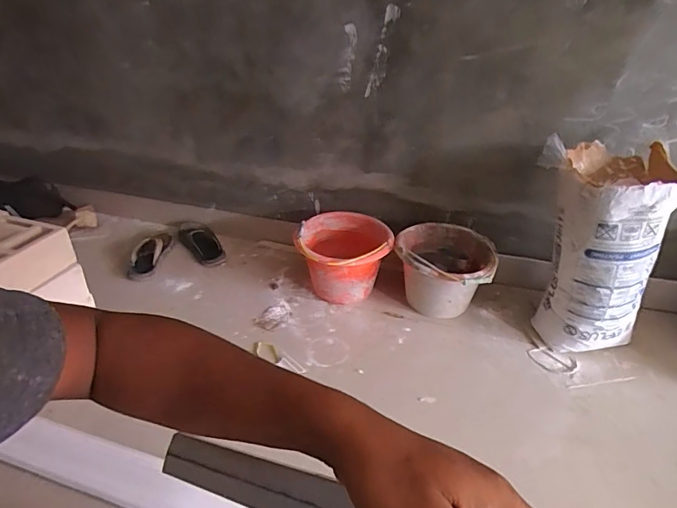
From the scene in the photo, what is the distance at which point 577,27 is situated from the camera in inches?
42.87

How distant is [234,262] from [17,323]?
1.355 metres

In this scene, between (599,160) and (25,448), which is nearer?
(25,448)

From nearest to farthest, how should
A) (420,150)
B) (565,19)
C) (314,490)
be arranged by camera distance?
(314,490) < (565,19) < (420,150)

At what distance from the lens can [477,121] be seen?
1.268m

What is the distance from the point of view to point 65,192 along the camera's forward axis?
6.363ft

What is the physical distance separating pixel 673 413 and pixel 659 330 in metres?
0.369

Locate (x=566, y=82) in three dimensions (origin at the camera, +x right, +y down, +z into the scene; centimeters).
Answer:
(59.4, -44.6, 114.4)

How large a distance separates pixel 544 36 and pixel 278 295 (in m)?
1.048

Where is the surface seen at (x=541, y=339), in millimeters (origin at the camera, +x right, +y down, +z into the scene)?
(571, 240, 1242)

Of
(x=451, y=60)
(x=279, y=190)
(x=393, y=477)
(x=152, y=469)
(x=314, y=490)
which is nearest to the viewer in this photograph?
(x=393, y=477)

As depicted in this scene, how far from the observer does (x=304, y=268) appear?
5.054 ft

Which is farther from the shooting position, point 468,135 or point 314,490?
point 468,135

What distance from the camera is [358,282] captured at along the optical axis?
134.6 cm

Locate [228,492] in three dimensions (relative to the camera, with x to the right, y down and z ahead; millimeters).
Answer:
(-86, 186, 345)

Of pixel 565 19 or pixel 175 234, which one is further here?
pixel 175 234

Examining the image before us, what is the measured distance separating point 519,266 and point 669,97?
59.7 cm

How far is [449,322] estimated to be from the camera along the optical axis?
1.296 meters

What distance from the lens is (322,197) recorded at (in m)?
1.521

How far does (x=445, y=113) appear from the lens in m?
1.302

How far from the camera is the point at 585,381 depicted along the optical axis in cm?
112.3

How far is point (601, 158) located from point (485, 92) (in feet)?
1.160

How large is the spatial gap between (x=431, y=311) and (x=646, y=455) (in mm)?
588
